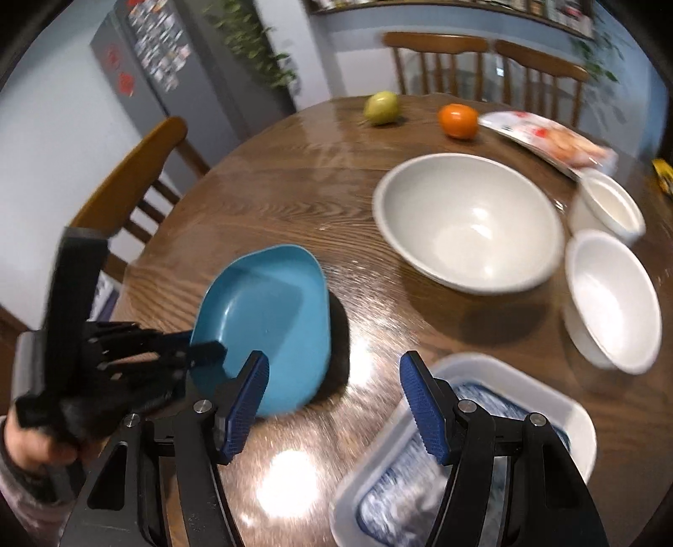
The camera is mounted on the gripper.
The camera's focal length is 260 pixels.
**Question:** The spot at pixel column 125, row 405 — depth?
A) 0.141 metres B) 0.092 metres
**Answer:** B

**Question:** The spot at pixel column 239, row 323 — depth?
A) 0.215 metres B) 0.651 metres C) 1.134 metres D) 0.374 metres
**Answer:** A

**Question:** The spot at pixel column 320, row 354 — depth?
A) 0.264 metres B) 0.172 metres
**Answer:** B

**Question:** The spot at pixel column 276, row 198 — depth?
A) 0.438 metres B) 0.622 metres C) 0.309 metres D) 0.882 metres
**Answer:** C

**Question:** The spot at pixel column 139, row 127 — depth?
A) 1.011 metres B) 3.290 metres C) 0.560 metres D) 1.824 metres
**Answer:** A

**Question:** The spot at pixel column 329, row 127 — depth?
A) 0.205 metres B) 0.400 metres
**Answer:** B

